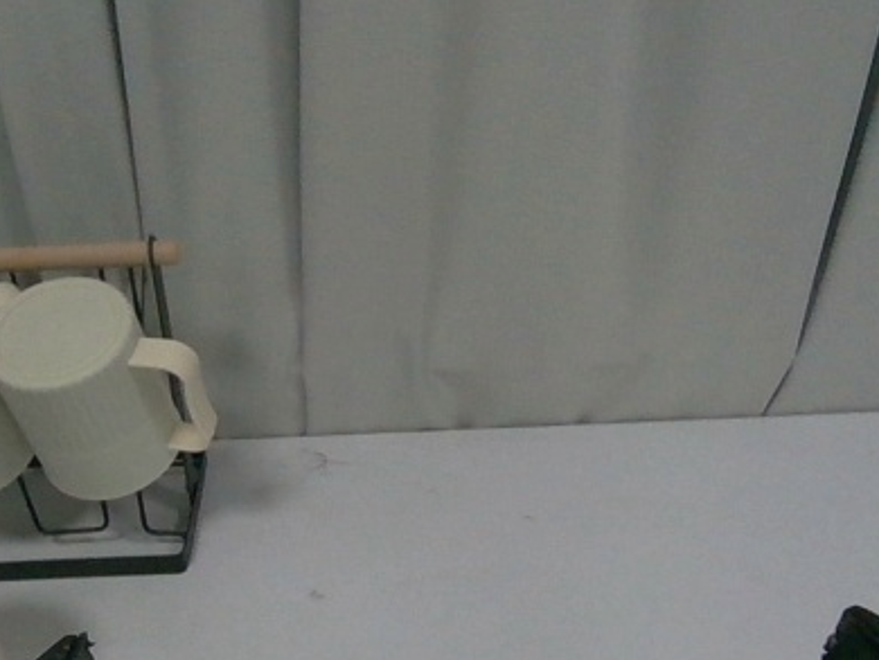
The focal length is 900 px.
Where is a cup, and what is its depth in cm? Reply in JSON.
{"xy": [75, 370], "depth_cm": 42.7}
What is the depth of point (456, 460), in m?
0.629
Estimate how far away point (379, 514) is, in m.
0.575
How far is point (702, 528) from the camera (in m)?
0.554
